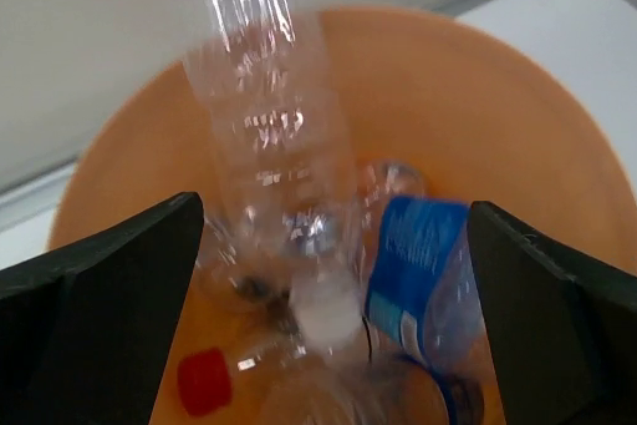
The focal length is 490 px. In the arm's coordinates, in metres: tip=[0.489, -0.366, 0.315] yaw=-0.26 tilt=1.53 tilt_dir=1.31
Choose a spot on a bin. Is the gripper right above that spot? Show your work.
Bin: pixel (442, 97)
Spot straight below the gripper: (347, 348)
Gap right in the picture ≈ 0.053 m
Gap up in the picture ≈ 0.111 m
Picture right, in the arm's axes = (cos(yaw), sin(yaw)) = (cos(-0.26), sin(-0.26)) = (0.966, -0.257)
Picture up, in the arm's axes = (-sin(yaw), cos(yaw)) = (0.257, 0.966)
Move = gap right × picture right + gap up × picture up = 0.053 × (0.966, -0.257) + 0.111 × (0.257, 0.966) = (0.080, 0.094) m
New position = tip + move = (0.489, -0.366) + (0.080, 0.094) = (0.569, -0.272) m
Distance to move = √(0.080² + 0.094²) = 0.123 m
Lined up (within 0.02 m)? 0.123 ≥ 0.02, so no
